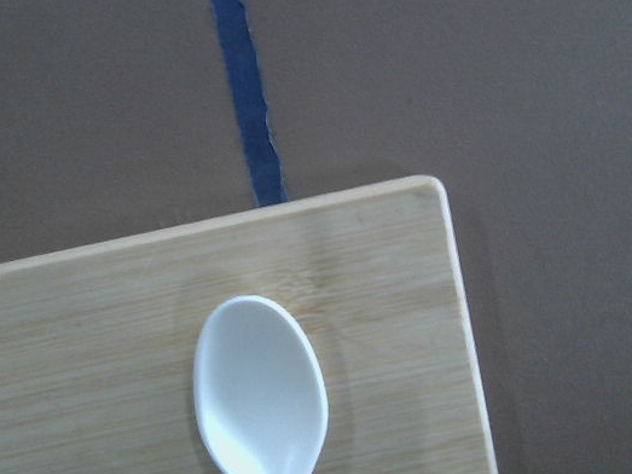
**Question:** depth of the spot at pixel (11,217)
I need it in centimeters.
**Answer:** 15.7 cm

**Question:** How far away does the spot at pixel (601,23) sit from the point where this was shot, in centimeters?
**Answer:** 16.4 cm

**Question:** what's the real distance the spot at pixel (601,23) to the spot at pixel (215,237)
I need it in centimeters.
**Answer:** 12.4 cm

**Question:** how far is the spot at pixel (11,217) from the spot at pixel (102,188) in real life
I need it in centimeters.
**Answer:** 2.7 cm

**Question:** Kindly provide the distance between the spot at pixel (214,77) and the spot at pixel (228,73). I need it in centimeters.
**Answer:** 0.4 cm

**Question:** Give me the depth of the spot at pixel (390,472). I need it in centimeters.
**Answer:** 15.3 cm

